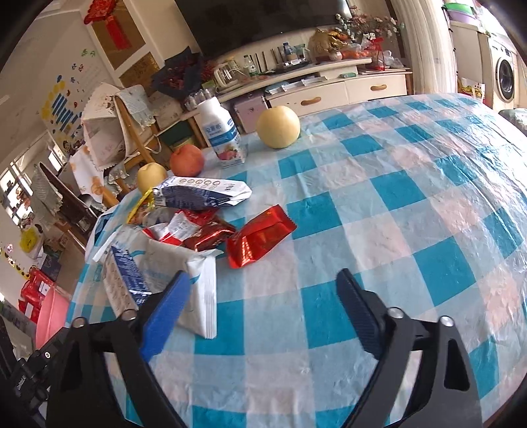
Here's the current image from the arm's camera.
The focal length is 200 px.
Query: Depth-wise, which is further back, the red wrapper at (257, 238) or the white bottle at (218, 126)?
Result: The white bottle.
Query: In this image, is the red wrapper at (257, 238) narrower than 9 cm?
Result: yep
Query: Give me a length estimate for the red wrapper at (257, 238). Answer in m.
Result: It comes to about 0.077 m.
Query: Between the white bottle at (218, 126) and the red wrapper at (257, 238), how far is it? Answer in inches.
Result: Roughly 8.8 in in a straight line.
